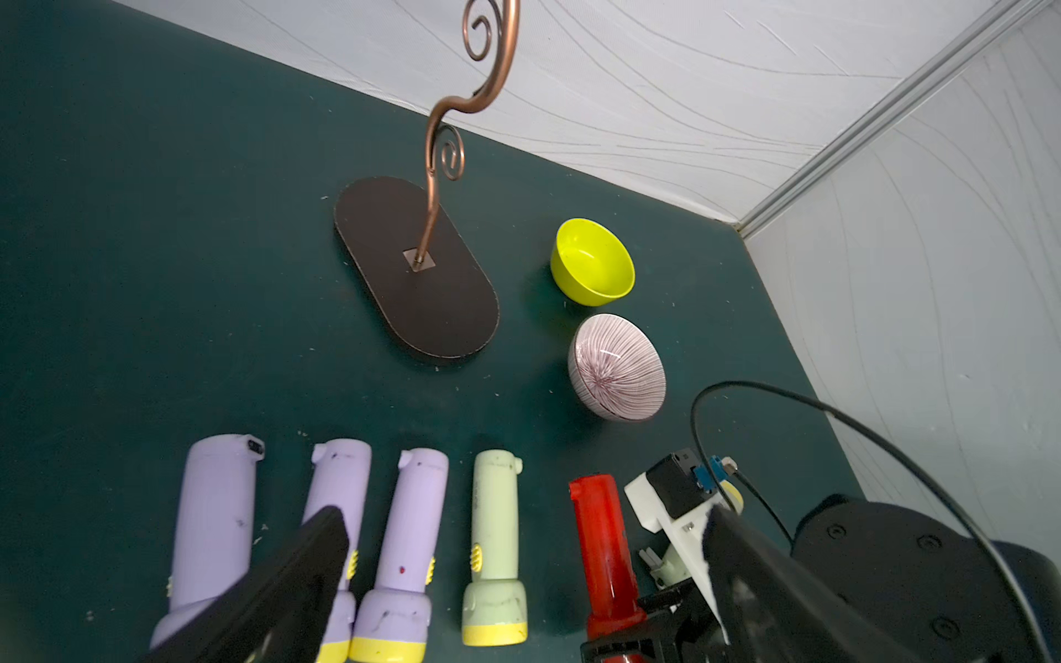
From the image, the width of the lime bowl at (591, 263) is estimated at 11.1 cm.
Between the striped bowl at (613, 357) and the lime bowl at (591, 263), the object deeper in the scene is the lime bowl.
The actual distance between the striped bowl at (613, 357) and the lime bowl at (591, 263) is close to 13.5 cm.
